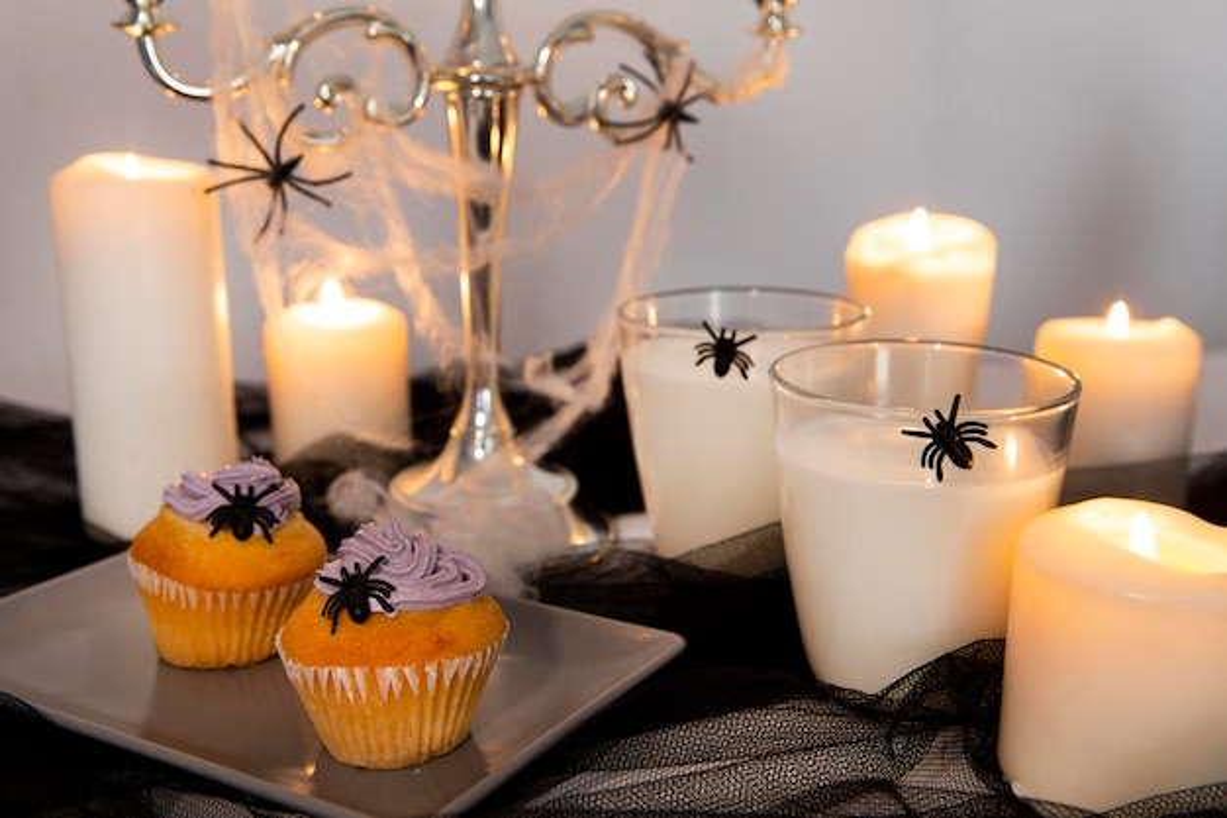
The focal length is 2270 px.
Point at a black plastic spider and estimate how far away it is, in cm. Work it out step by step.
Location: (277, 175)
Edges: (210, 159), (330, 206)
Span in pixels = √((330 − 210)² + (206 − 159)²) = 129 px
True span ≈ 4.6 cm
Depth = focal length × true span / span in pixels = 2270 × 4.6 / 129 = 80.9 cm
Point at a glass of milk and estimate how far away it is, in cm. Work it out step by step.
Location: (912, 493)
Edges: (841, 685), (963, 348)
Span in pixels = √((963 − 841)² + (685 − 348)²) = 358 px
True span ≈ 11.0 cm
Depth = focal length × true span / span in pixels = 2270 × 11.0 / 358 = 69.7 cm
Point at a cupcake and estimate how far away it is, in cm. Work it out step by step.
Location: (392, 648)
Edges: (365, 766), (420, 534)
Span in pixels = √((420 − 365)² + (766 − 534)²) = 238 px
True span ≈ 7.0 cm
Depth = focal length × true span / span in pixels = 2270 × 7.0 / 238 = 66.8 cm
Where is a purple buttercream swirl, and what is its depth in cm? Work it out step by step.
Location: (408, 567)
Edges: (338, 552), (485, 583)
Span in pixels = √((485 − 338)² + (583 − 552)²) = 150 px
True span ≈ 4.4 cm
Depth = focal length × true span / span in pixels = 2270 × 4.4 / 150 = 66.6 cm
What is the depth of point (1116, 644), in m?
0.62
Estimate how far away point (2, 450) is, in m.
0.94
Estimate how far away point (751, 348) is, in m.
0.79
